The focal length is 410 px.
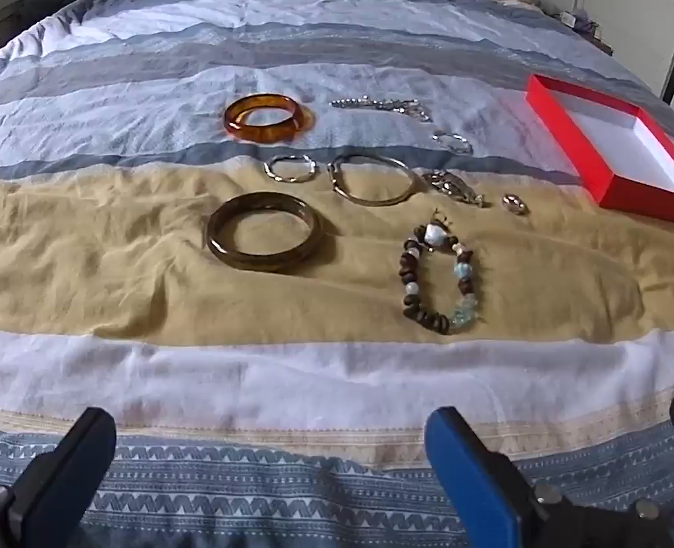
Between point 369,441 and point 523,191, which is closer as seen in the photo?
point 369,441

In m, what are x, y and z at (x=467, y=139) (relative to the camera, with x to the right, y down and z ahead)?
(0.129, -0.129, 0.362)

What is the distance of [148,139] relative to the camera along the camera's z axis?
329mm

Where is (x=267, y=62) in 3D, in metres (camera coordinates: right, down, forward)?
(-0.078, -0.269, 0.457)

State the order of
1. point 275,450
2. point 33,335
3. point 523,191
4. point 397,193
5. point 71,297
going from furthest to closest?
point 523,191, point 397,193, point 71,297, point 33,335, point 275,450

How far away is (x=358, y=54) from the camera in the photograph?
48.2 centimetres

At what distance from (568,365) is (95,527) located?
0.857 ft

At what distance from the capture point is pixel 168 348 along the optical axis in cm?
20.1

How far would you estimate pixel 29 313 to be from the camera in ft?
0.664

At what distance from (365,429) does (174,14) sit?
2.877 feet

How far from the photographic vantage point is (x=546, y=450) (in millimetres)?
170

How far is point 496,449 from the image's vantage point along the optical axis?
16.9 centimetres

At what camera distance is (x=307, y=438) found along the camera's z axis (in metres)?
0.175

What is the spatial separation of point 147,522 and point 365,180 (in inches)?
10.33

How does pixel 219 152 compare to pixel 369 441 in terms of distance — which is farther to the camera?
pixel 219 152

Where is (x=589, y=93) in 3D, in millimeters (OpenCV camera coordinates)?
(348, -241, 425)

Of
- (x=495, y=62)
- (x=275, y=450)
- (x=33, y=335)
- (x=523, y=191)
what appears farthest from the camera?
(x=495, y=62)

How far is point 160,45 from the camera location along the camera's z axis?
1.744ft

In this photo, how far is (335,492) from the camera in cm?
14.6

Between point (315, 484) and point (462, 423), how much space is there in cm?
7.6

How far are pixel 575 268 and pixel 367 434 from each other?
0.196 m

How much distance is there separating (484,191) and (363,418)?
21.6 centimetres

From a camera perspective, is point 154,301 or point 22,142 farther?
point 22,142
